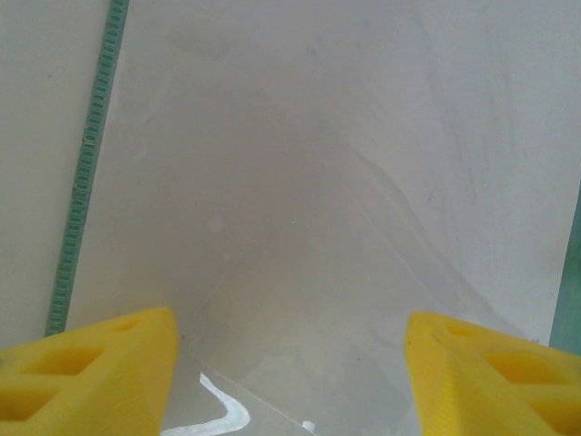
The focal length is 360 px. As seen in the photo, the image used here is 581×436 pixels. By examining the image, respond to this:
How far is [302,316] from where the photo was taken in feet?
0.391

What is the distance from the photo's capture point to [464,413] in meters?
0.065

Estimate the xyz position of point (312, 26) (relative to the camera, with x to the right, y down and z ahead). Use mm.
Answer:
(7, -61, 113)

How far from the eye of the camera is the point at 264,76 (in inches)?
4.22

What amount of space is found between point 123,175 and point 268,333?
0.208 ft

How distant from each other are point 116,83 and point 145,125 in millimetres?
12

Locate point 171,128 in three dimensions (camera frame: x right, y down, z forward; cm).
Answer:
(-3.2, -2.4, 9.7)

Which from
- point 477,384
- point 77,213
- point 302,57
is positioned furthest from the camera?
point 302,57

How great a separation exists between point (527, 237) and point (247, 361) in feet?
0.474

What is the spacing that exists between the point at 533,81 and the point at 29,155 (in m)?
0.198

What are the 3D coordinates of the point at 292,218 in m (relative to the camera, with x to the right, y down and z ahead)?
(0.001, 0.000, 0.115)

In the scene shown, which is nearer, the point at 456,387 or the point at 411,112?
the point at 456,387

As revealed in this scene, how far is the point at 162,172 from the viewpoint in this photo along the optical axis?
0.317 ft

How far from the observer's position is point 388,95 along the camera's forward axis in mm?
129

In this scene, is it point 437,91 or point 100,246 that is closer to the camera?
point 100,246

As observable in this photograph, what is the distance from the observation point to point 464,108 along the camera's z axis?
0.480 feet

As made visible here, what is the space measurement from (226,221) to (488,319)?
0.429 feet

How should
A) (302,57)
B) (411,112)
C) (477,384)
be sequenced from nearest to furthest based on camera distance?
(477,384), (302,57), (411,112)

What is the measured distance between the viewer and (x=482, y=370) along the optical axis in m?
0.064

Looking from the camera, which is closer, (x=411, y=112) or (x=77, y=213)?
(x=77, y=213)

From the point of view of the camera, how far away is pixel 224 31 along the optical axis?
10.1 cm

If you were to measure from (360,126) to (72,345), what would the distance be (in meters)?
0.103

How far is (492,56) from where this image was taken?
0.498ft
